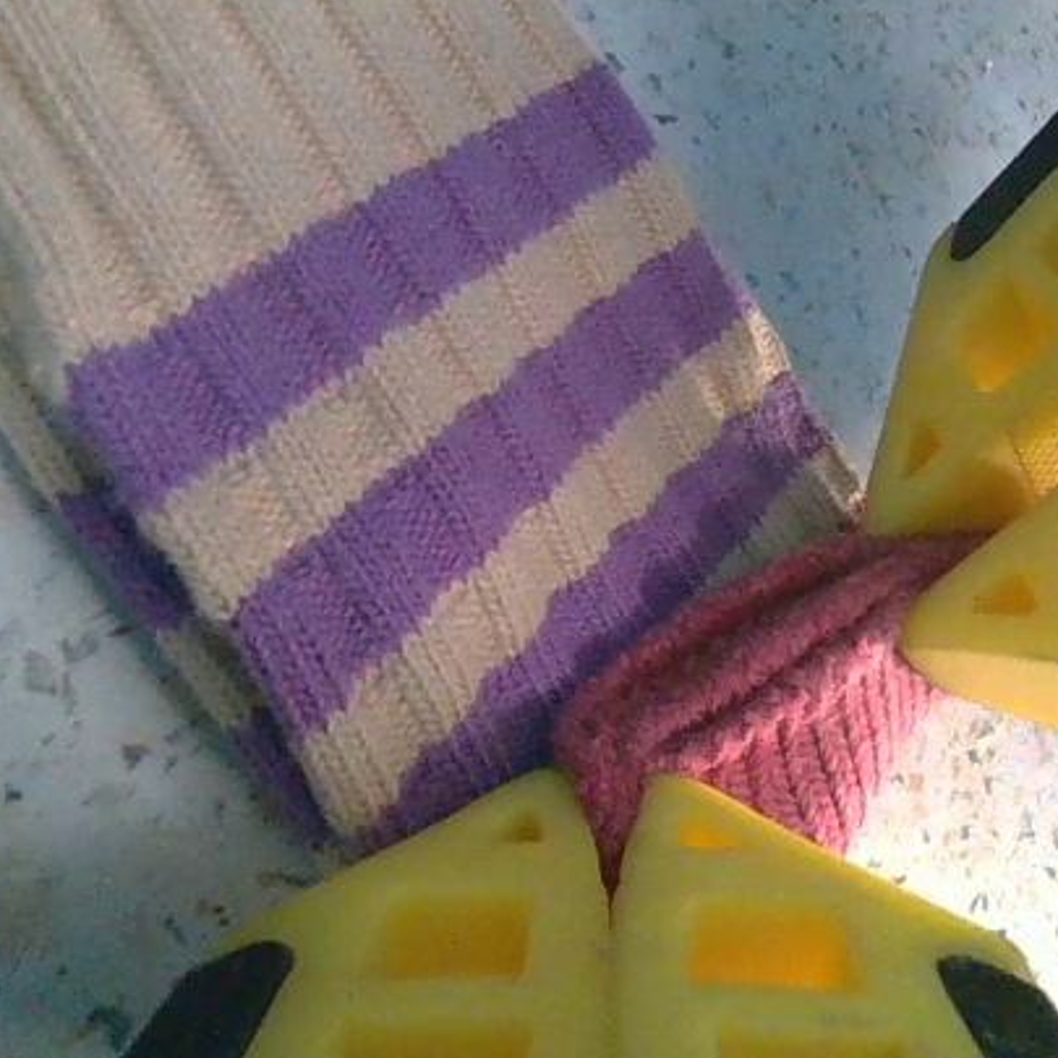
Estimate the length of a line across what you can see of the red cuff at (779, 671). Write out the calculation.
Real span ≈ 3.0 cm
Opposite edges: (742, 578), (848, 844)
Span in pixels = √((848 − 742)² + (844 − 578)²) = 286 px
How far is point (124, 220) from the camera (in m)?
0.086
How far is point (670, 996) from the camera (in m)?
0.058
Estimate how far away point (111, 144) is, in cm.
8.8
